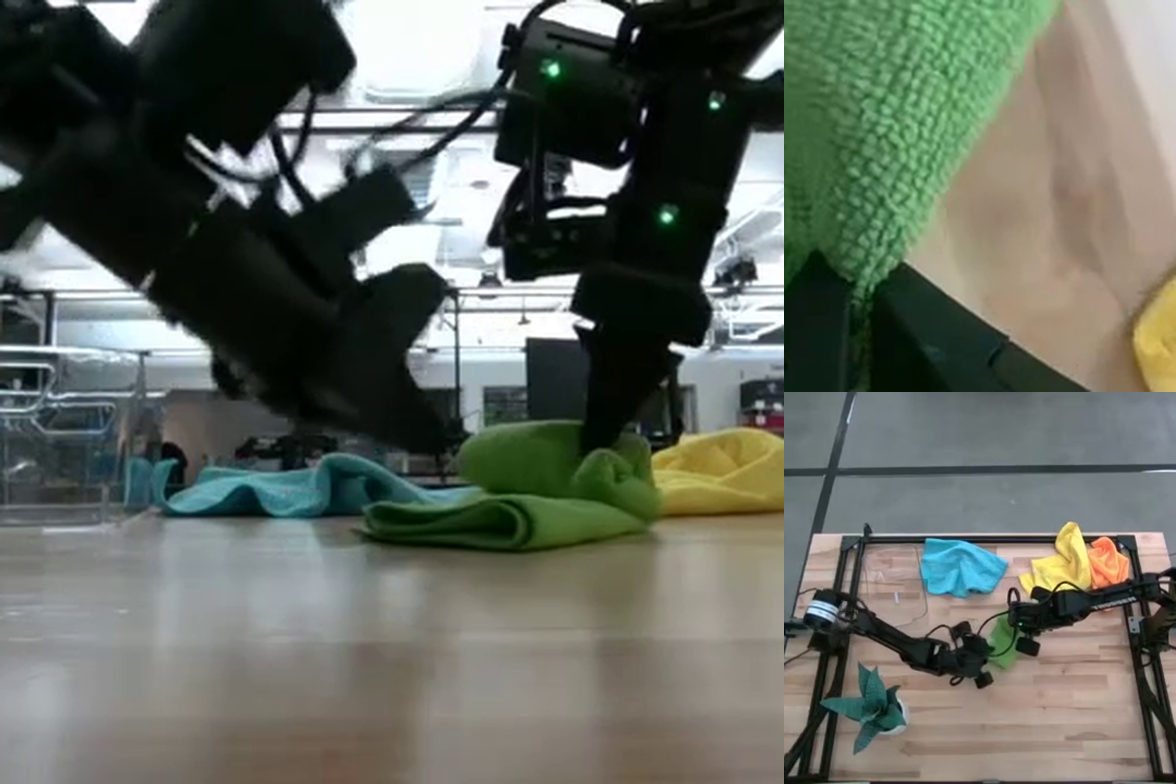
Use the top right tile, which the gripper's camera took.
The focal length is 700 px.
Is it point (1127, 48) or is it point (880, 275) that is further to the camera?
point (1127, 48)

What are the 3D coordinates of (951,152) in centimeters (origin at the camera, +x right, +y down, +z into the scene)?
(-0.4, -0.6, 10.0)

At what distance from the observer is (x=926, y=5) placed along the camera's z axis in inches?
3.73

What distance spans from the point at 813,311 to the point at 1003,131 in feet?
0.309

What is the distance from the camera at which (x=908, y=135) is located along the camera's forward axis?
3.73 inches

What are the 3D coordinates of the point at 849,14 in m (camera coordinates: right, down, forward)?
(-0.017, -0.024, 0.093)

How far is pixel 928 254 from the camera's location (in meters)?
0.161

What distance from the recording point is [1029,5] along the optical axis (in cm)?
10.3

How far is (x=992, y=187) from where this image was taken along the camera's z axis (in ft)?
0.546

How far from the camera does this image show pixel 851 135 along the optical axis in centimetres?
9.3

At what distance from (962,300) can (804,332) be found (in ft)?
0.300

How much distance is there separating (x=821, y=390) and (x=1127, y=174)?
12.9 cm

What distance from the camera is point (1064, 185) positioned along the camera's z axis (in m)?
0.174

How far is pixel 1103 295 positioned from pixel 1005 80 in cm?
8.8

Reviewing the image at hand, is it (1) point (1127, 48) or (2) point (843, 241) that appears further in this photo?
(1) point (1127, 48)

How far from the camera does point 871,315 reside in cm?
9.1

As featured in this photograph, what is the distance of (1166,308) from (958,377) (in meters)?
0.122

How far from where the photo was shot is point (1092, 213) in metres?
0.177

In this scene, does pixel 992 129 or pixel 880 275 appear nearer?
pixel 880 275

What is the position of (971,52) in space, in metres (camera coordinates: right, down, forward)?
(-0.001, -0.020, 0.098)
